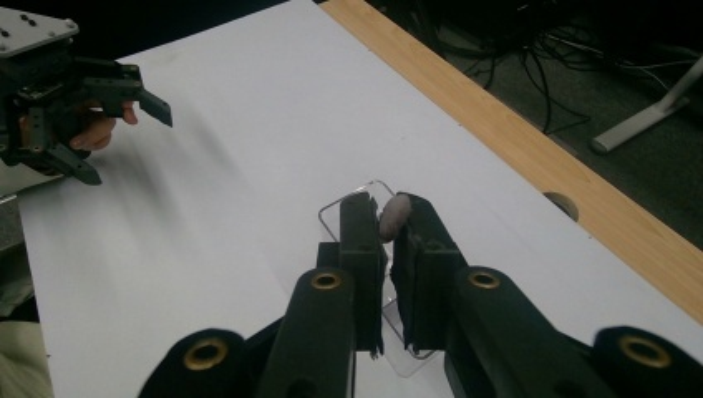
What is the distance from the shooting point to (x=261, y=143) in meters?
0.455

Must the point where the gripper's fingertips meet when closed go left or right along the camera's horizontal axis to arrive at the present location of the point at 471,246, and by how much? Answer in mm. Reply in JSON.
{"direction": "right", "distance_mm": 117}

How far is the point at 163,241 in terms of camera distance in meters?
0.380

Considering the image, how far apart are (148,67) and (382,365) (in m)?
0.529

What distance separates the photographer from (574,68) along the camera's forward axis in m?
1.567

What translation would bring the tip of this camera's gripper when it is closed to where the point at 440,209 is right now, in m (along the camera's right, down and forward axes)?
(0.090, 0.006, 0.288)

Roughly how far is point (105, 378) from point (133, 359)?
25 mm

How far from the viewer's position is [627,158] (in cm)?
130.1

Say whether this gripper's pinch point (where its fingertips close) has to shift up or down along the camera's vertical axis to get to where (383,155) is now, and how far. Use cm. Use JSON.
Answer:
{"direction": "up", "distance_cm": 6.0}

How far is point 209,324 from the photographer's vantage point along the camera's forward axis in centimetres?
33.2

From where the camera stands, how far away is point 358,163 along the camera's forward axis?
0.436 metres

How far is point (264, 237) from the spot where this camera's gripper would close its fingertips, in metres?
0.289

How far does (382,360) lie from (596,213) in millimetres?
305

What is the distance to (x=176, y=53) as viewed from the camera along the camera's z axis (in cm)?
55.8

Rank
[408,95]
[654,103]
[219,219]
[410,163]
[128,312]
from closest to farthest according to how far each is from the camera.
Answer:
1. [128,312]
2. [219,219]
3. [410,163]
4. [408,95]
5. [654,103]

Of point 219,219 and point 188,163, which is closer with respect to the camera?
point 219,219

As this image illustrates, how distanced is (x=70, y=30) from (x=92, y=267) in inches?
8.78

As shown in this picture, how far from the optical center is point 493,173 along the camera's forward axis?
0.428 metres

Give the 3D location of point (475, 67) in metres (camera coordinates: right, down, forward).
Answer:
(0.543, -0.576, 1.573)

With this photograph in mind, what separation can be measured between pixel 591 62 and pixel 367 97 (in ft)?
5.208

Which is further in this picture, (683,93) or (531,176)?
(683,93)

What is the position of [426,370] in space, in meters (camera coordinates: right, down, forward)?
(0.066, 0.148, 0.310)

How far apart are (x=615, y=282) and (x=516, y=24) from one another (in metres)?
1.521

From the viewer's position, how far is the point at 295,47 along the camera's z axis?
566 millimetres

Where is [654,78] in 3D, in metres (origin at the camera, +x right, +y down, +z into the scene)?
(1.289, -0.510, 1.521)

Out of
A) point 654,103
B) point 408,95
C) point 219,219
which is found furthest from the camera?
point 654,103
